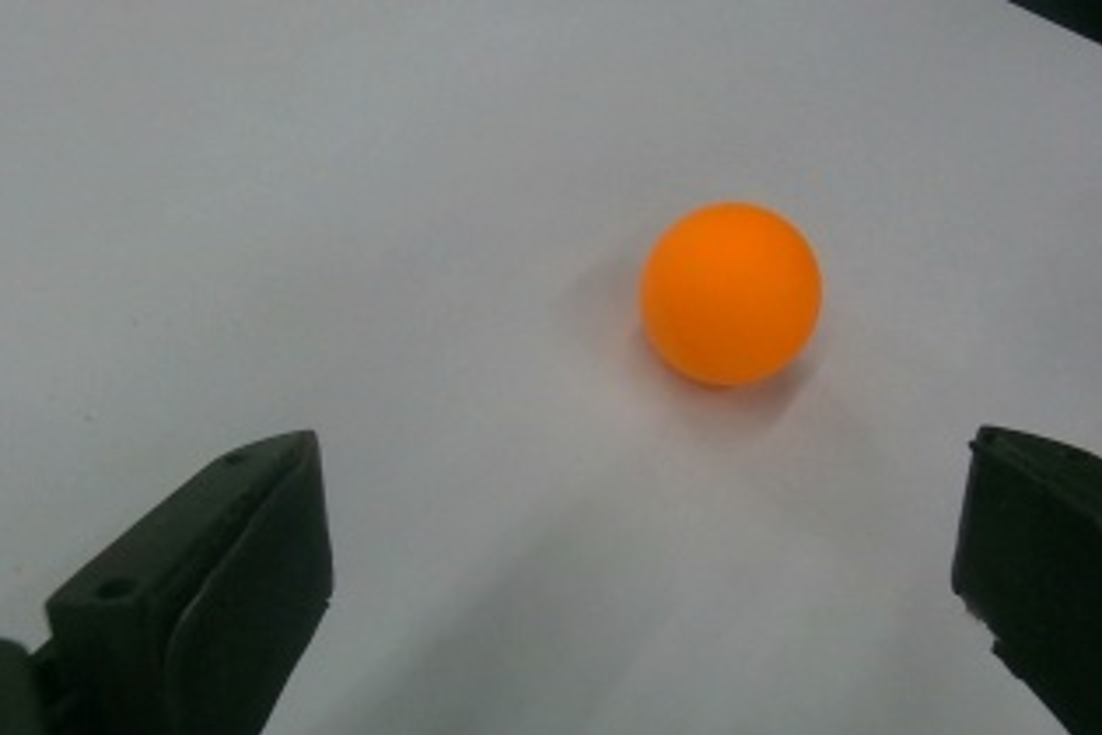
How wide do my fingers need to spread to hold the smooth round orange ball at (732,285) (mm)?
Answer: 37 mm
